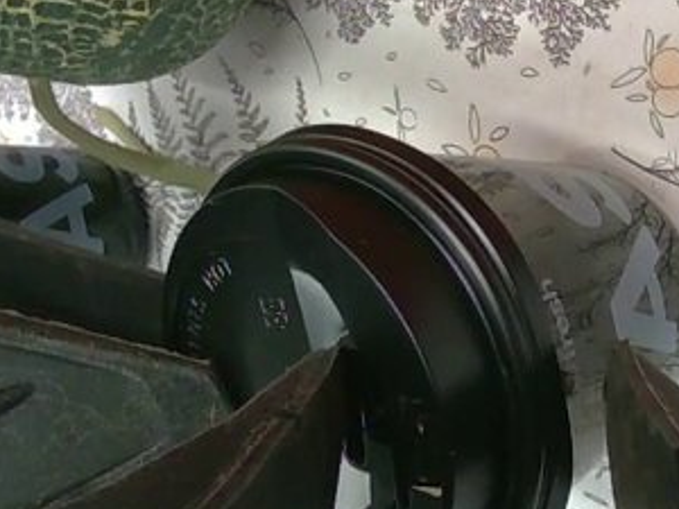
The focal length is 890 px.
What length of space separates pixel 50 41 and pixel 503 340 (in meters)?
0.16

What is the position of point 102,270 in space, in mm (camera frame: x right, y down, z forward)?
(-55, 4, 224)

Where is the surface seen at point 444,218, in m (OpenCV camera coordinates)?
(0.016, -0.006, 0.136)

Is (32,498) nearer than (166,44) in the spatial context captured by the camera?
Yes

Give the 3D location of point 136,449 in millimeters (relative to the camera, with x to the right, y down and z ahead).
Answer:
(-36, 36, 171)

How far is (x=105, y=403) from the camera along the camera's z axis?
168 millimetres

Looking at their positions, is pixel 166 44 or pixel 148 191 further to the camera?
pixel 148 191

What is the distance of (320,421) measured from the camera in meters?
0.13

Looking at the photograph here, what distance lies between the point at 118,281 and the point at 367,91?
99 millimetres

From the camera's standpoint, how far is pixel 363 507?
14.6 centimetres

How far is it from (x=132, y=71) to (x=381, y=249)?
0.15m

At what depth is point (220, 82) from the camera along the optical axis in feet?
1.08

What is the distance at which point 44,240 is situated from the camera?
8.91 inches

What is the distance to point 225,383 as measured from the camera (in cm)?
17.5

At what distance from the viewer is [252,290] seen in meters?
0.16

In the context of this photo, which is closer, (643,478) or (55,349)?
(643,478)

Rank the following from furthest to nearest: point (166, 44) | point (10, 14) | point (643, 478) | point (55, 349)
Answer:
point (166, 44) → point (10, 14) → point (55, 349) → point (643, 478)

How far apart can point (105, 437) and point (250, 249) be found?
4.5cm

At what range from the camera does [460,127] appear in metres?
0.25

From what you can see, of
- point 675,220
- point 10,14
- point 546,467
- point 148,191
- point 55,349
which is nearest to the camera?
point 546,467

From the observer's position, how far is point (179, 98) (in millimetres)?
350

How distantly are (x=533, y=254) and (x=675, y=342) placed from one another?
0.07 meters

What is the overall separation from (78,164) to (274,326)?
228 millimetres
